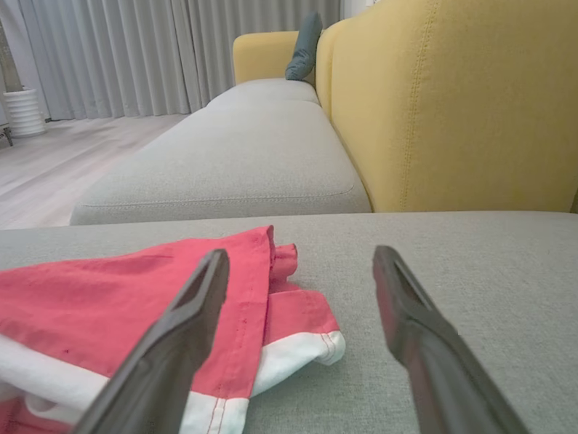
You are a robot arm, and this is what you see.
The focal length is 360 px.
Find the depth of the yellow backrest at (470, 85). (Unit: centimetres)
49.2 centimetres

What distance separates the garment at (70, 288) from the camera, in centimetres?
24.9 centimetres

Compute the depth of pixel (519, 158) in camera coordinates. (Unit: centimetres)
52.7 centimetres

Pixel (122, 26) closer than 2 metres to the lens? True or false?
false

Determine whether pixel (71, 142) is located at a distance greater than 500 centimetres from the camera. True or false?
false

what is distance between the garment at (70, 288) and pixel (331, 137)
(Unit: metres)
0.813 metres

